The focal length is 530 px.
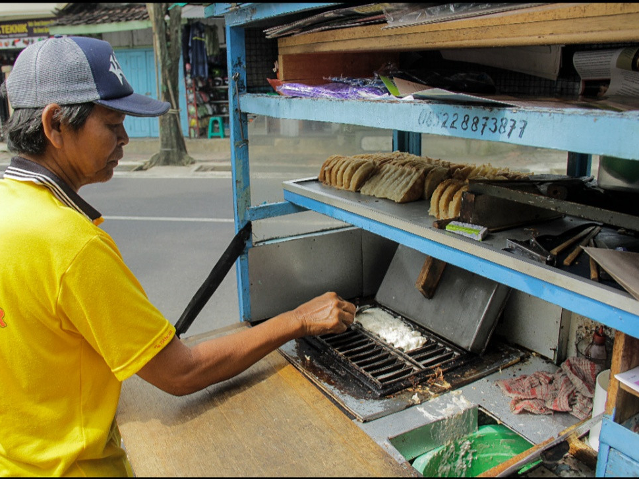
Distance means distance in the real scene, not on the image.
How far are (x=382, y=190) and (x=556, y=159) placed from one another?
985 centimetres

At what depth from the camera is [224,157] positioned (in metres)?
13.7

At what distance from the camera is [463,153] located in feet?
40.3

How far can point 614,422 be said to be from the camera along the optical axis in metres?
1.43

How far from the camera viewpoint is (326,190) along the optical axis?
2.63 metres

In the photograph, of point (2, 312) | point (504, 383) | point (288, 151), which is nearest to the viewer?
point (2, 312)

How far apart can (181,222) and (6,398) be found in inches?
246

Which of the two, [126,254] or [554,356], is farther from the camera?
[126,254]

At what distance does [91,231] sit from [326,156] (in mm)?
1965

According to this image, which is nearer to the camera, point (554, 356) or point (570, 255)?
point (570, 255)

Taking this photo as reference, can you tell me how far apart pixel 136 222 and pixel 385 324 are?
18.6 ft

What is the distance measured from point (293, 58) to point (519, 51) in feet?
3.05

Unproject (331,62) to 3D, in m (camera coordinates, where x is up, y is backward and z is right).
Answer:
(0.80, -2.41, 0.05)

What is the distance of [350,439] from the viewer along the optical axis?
152 cm

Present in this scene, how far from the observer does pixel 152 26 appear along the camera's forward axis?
11.7 metres

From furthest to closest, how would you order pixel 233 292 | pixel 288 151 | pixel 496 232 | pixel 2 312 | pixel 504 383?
pixel 233 292 > pixel 288 151 > pixel 504 383 > pixel 496 232 > pixel 2 312

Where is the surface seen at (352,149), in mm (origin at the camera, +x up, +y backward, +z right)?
(544, -3226, 198)

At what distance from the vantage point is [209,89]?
47.9ft

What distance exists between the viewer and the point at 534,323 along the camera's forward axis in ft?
8.08

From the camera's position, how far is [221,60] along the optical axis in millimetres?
14609

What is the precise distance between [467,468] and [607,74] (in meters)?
1.58

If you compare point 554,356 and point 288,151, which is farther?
point 288,151

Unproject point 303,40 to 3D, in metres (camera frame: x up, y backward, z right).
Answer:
(0.82, -2.20, -0.07)
